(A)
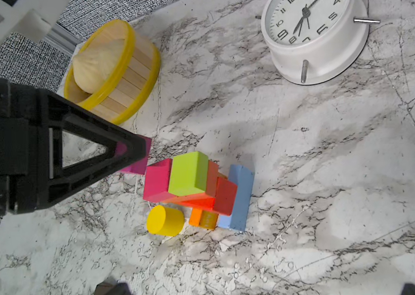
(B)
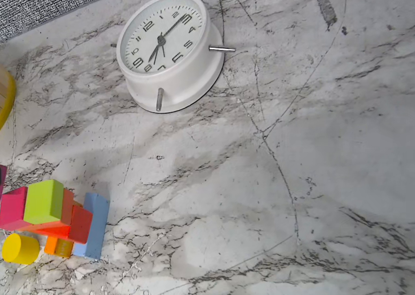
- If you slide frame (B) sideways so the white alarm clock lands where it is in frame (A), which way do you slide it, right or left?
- right
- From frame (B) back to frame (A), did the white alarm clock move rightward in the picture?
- yes
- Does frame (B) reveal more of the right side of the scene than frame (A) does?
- yes
